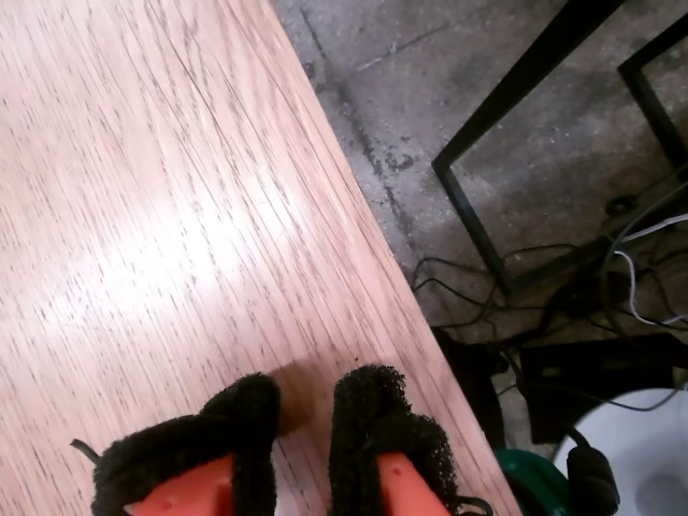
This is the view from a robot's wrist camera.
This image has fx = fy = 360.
What's the camera's distance to the point at 682,123? Answer in a sentence.

The point at 682,123 sits about 56.8 cm away.

